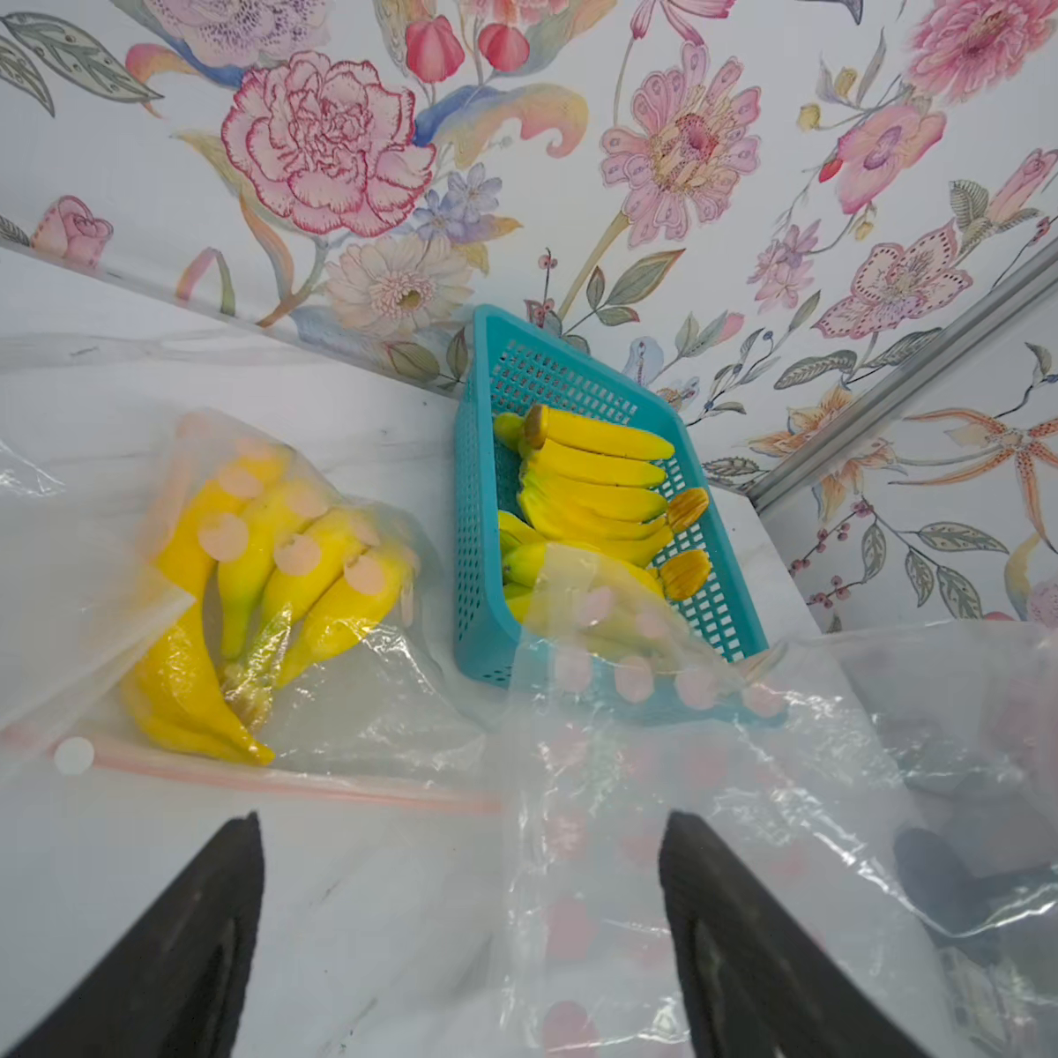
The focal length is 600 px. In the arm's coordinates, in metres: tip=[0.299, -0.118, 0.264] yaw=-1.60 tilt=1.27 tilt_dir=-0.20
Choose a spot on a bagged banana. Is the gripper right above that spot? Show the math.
Bagged banana: pixel (294, 674)
Spot straight below the gripper: (179, 1017)
Gap right in the picture ≈ 0.006 m
Gap up in the picture ≈ 0.128 m
Picture right, in the arm's axes = (cos(yaw), sin(yaw)) = (cos(-1.60), sin(-1.60)) = (-0.029, -1.000)
Picture up, in the arm's axes = (-sin(yaw), cos(yaw)) = (1.000, -0.029)
Move = gap right * picture right + gap up * picture up = 0.006 * (-0.029, -1.000) + 0.128 * (1.000, -0.029) = (0.128, -0.010) m
Goal = tip + move = (0.299, -0.118) + (0.128, -0.010) = (0.427, -0.128) m
Distance to move = sqrt(0.128^2 + (-0.010)^2) = 0.128 m
Lined up (within 0.02 m)? 0.128 >= 0.02, so no
